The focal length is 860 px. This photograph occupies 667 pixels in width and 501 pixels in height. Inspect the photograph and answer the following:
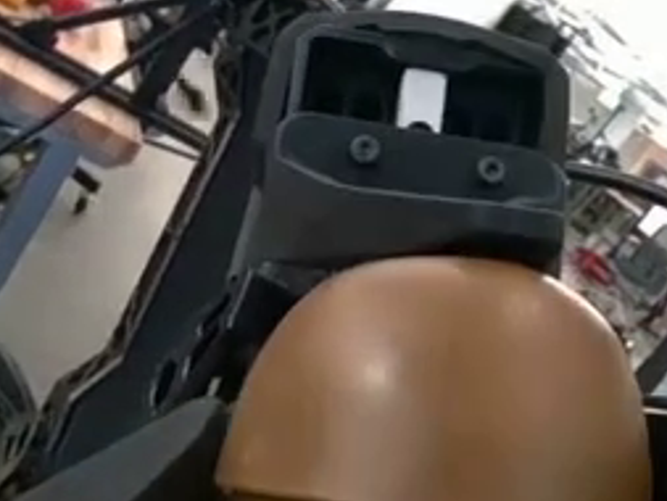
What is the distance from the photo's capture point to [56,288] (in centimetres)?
261.4

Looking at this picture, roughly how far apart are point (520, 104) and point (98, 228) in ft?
9.965

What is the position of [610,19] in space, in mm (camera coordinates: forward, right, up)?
(4933, 1599, 1326)

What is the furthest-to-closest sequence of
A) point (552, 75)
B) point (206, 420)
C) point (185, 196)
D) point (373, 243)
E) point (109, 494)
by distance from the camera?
point (185, 196), point (552, 75), point (373, 243), point (206, 420), point (109, 494)

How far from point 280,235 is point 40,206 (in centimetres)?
143.4

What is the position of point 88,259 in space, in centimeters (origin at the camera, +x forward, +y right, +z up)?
(285.2, -80.1, -3.4)

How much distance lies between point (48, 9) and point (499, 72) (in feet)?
5.631

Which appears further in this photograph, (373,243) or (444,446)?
(373,243)

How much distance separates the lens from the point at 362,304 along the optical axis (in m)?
0.098

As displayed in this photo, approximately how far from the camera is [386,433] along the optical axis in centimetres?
8.8

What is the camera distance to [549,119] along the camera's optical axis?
0.184m

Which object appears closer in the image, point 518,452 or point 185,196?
point 518,452

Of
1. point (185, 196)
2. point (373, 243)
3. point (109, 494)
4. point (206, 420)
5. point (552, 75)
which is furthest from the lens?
point (185, 196)

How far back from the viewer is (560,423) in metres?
0.090

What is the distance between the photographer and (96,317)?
2586mm

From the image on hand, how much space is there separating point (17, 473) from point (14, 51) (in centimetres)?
113.5

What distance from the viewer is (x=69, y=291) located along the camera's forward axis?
8.646 feet

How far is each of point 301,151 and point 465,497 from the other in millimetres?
93

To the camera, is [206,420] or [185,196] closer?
[206,420]

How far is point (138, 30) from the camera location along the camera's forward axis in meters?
2.033

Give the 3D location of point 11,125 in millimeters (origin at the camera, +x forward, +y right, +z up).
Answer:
(1374, -500, 193)

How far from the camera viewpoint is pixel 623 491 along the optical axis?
0.091 m

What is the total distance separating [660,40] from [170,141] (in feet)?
12.920
